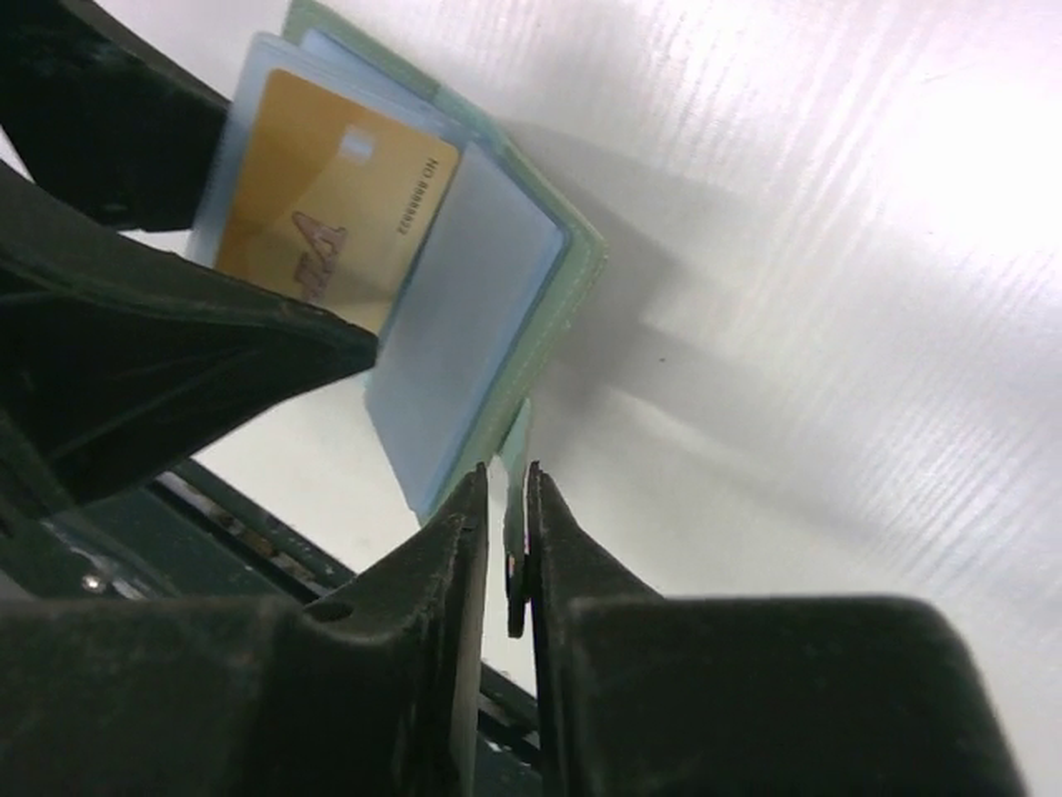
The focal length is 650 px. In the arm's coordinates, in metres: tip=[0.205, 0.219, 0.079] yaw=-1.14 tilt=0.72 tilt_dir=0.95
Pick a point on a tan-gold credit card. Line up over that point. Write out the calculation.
Tan-gold credit card: pixel (341, 186)
Where the gripper would land: (598, 414)
Error right in the image ≈ -0.064 m
Error up in the image ≈ 0.069 m
Image right, in the arm's axes = (cos(yaw), sin(yaw)) = (cos(-1.14), sin(-1.14)) = (0.418, -0.909)
Image up, in the arm's axes = (-sin(yaw), cos(yaw)) = (0.909, 0.418)
Move = error right × image right + error up × image up = -0.064 × (0.418, -0.909) + 0.069 × (0.909, 0.418) = (0.036, 0.087) m
Target = tip + move = (0.205, 0.219) + (0.036, 0.087) = (0.241, 0.306) m
Distance to move = √(0.036² + 0.087²) = 0.094 m
Lined up before the move (within 0.02 m)? 0.094 ≥ 0.02, so no
